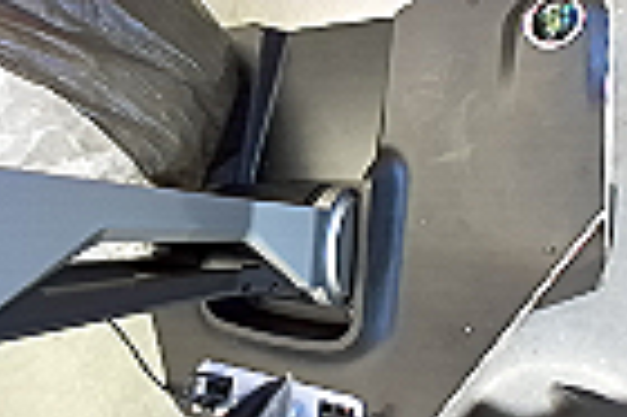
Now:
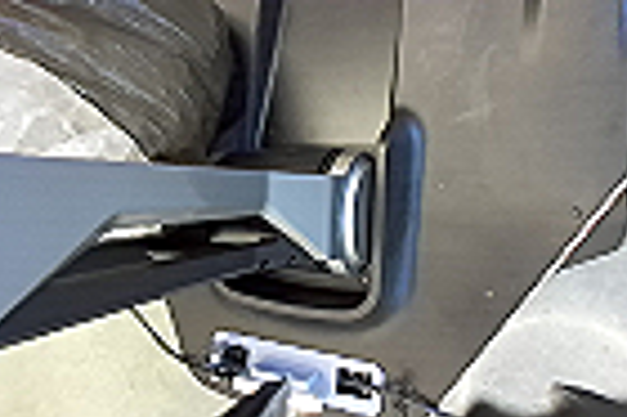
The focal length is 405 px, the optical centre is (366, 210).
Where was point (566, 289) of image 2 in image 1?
[554, 329]
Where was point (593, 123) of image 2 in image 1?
[565, 166]
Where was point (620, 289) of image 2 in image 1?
[607, 330]
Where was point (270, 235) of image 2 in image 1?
[254, 262]
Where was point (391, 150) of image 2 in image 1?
[377, 186]
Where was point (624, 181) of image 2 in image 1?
[595, 220]
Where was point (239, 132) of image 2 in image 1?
[236, 164]
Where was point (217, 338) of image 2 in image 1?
[201, 367]
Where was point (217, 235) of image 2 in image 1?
[207, 262]
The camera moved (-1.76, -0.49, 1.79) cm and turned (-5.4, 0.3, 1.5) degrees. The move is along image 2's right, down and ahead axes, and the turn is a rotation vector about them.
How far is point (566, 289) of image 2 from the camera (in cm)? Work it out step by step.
Same point in image 1: (554, 329)
Lens distortion: small
With the camera's turn undone = (554, 329) rotated by (5.4, -0.3, -1.5) degrees = (550, 284)
Disparity in x = 550 − 566 = -16 px
Pixels from centre = 550 − 366 = 184 px
Depth = (focal length × move right − pixels from centre × move ahead) / disparity = (405 × (-1.76) − 184 × 1.79) / (-16) = (-712.8 − 329.36) / (-16) = -1042.16 / (-16) = 65.1 cm
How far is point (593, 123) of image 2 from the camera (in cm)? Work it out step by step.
Same point in image 1: (565, 166)
Lens distortion: small
With the camera's turn undone = (565, 166) rotated by (5.4, -0.3, -1.5) degrees = (564, 122)
Disparity in x = 564 − 593 = -29 px
Pixels from centre = 564 − 366 = 198 px
Depth = (focal length × move right − pixels from centre × move ahead) / disparity = (405 × (-1.76) − 198 × 1.79) / (-29) = (-712.8 − 354.42) / (-29) = -1067.22 / (-29) = 36.8 cm
